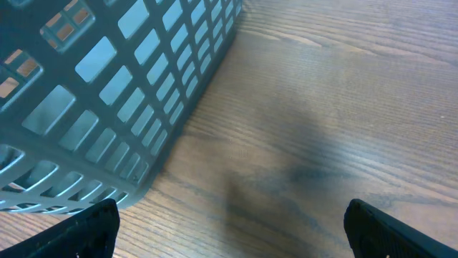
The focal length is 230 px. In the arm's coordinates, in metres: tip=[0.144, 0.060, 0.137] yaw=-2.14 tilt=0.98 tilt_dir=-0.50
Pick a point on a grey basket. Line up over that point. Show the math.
Grey basket: pixel (110, 61)
Going straight down, the gripper lands at: (246, 240)
Offset right in the image ≈ -0.069 m
Offset up in the image ≈ 0.083 m
Image right, in the arm's axes = (cos(yaw), sin(yaw)) = (cos(-2.14), sin(-2.14)) = (-0.539, -0.842)
Image up, in the arm's axes = (-sin(yaw), cos(yaw)) = (0.842, -0.539)
Move = offset right × image right + offset up × image up = -0.069 × (-0.539, -0.842) + 0.083 × (0.842, -0.539) = (0.107, 0.013) m
Goal = tip + move = (0.144, 0.060) + (0.107, 0.013) = (0.251, 0.073) m
Length of the move = √(0.107² + 0.013²) = 0.108 m
Lined up before moving (within 0.02 m)? 0.108 ≥ 0.02, so no
